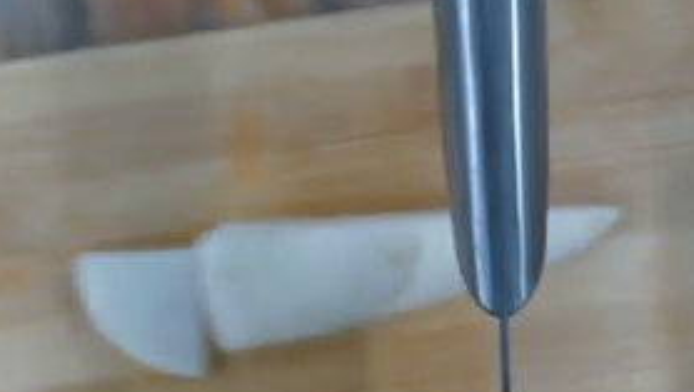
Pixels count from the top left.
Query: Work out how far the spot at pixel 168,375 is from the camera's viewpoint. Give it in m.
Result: 0.363m
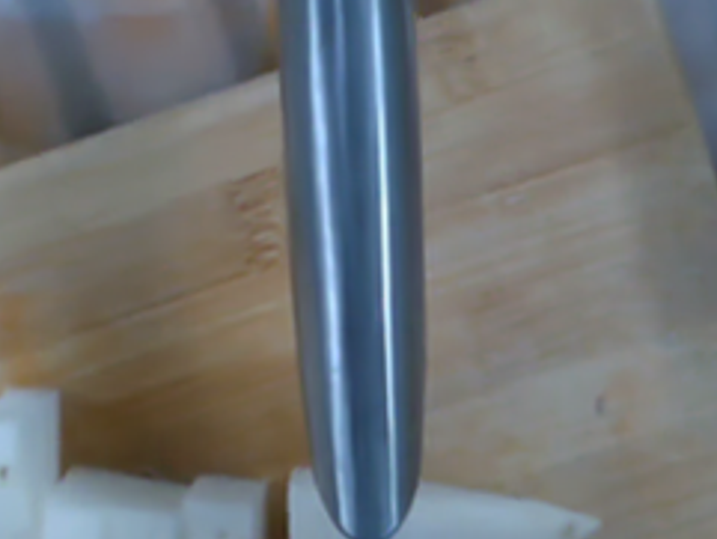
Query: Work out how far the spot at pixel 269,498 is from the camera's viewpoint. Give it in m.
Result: 0.287m
